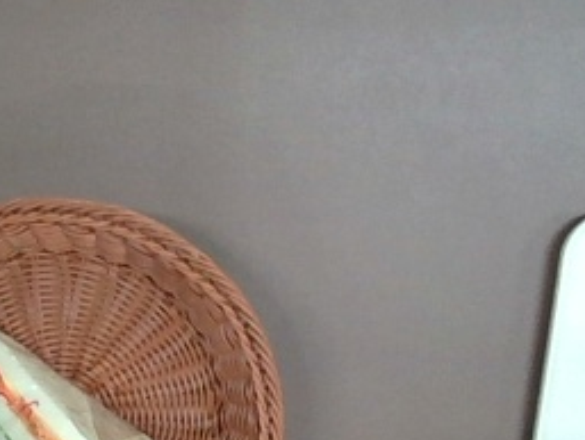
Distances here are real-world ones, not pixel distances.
d(the spot at pixel (547, 178), the spot at pixel (565, 290)):
7.9 centimetres
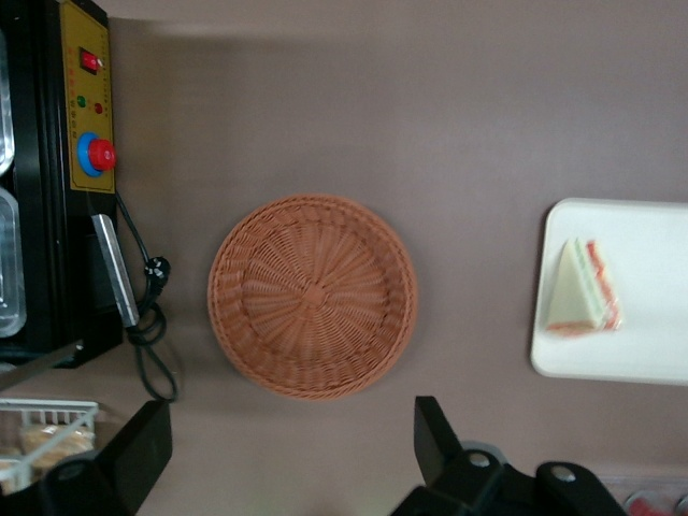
d(the spot at pixel (349, 20), the spot at pixel (404, 304)):
41.5 centimetres
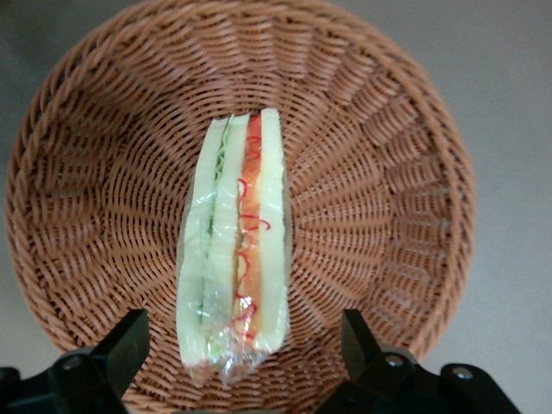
d(the spot at pixel (328, 287), the spot at pixel (191, 311)):
13.6 centimetres
